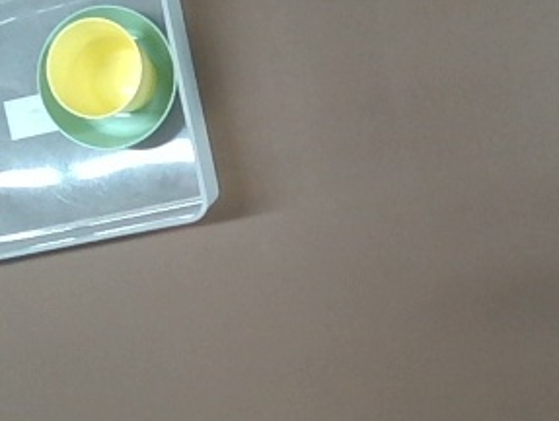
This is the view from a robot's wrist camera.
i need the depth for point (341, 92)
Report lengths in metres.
Around 0.661 metres

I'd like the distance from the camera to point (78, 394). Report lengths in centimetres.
Around 70.5 centimetres

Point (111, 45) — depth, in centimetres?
Around 61.1 centimetres

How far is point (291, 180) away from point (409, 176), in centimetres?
Around 10.5 centimetres

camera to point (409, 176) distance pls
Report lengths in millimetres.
Around 657 millimetres

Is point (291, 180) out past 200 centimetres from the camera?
No

